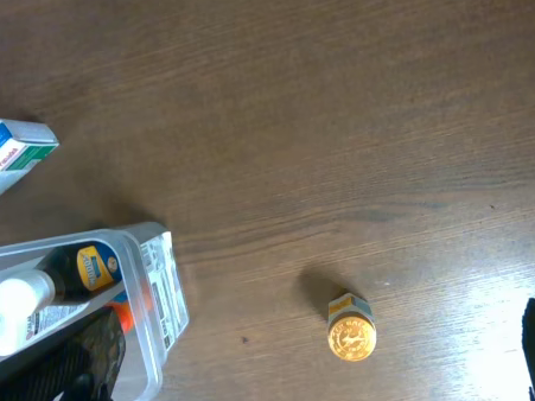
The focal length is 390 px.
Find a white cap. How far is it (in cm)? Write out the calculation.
Location: (27, 288)
Opposite edges: (14, 274), (34, 311)
Size in the image = sqrt((34 - 14)^2 + (311 - 274)^2) = 42 px
Real size: about 2.8 cm
Depth = focal length * real size / size in the image = 390 * 2.8 / 42 = 26.0 cm
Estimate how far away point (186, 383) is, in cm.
38.3
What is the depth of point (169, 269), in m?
0.345
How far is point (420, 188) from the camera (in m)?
0.350
